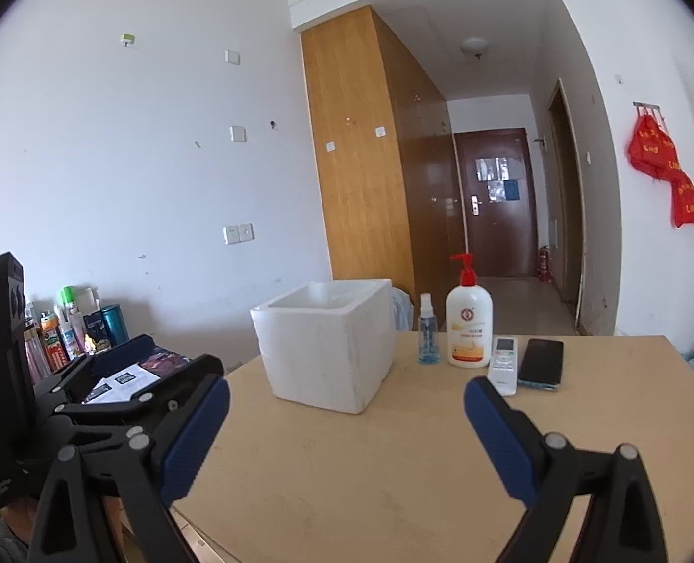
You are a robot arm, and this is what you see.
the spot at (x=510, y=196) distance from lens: 350.5 cm
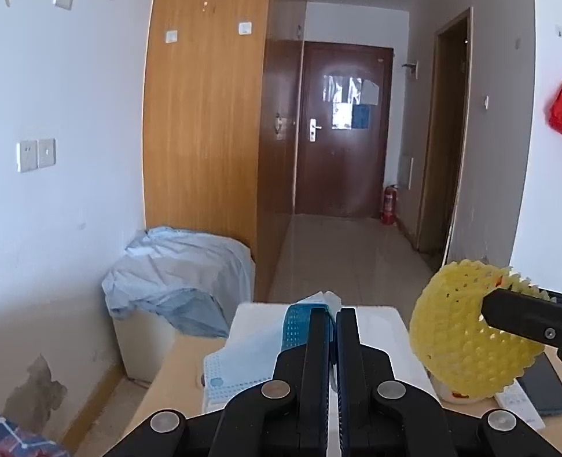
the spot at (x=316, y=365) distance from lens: 9.0 cm
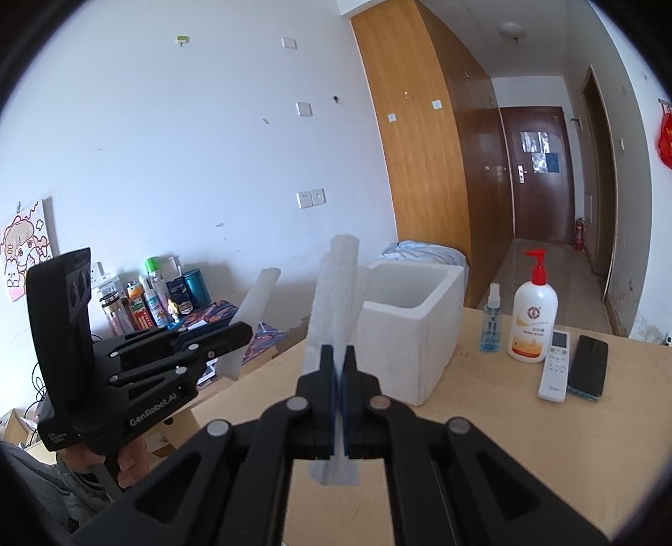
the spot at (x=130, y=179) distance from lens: 69.9 cm
